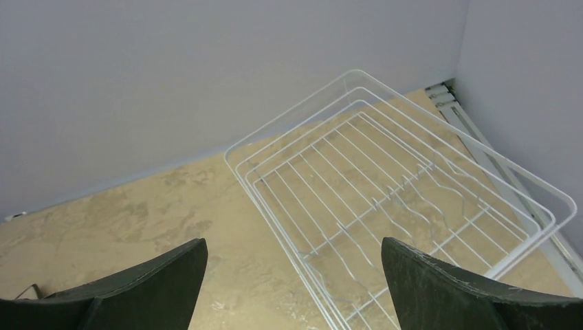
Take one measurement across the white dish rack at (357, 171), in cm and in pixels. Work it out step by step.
True size: about 39.6 cm
Edge pixels: (289, 259), (477, 141)
Size in the image = sqrt((477 - 289)^2 + (259 - 141)^2) = 222 px
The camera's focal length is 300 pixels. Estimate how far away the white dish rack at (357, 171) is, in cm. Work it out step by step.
Distance = focal length * true size / size in the image = 300 * 39.6 / 222 = 53.5 cm
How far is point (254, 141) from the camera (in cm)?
69.7
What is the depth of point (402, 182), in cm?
53.1
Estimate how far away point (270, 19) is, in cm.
50.5
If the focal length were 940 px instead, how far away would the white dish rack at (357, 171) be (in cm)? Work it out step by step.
Distance = focal length * true size / size in the image = 940 * 39.6 / 222 = 167.7 cm
